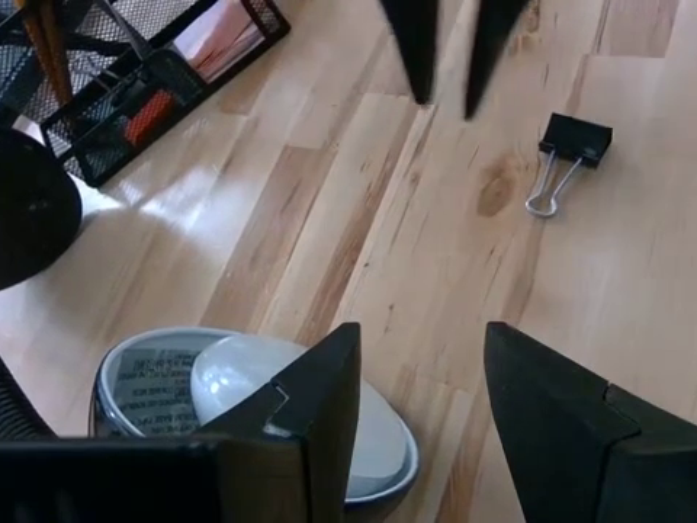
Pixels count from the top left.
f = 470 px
The distance from the camera to the surface at [439, 324] is 0.25 m.
Looking through the camera, the surface at [617, 138] is about 0.25 m away.
The surface at [244, 265] is farther from the camera than the surface at [392, 414] by 0.10 m.
The picture puts the surface at [590, 252] at a depth of 0.23 m.
The range from the camera to the surface at [565, 199] is 0.25 m.
